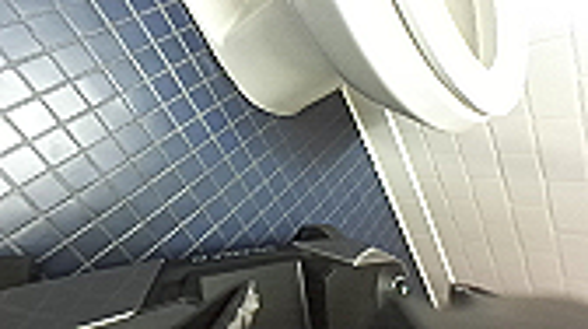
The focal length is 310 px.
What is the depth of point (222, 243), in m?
0.667
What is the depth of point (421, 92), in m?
0.385
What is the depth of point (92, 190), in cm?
53.0
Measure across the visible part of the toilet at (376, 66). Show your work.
Physical size ≈ 53.4 cm
Endpoints: (222, 66), (523, 66)
Size in the image = 523 − 222 = 301 px
